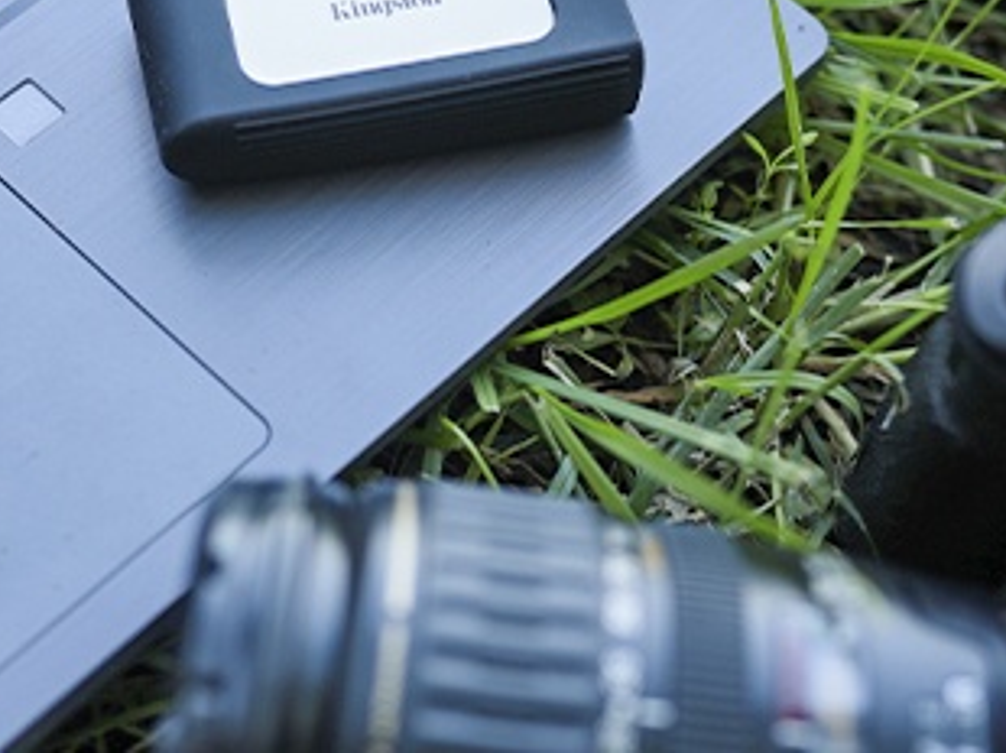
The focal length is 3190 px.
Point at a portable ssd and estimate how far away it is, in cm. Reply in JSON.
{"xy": [381, 30], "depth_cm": 46.4}
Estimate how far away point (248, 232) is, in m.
0.460
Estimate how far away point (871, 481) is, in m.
0.455
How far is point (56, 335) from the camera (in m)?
0.451
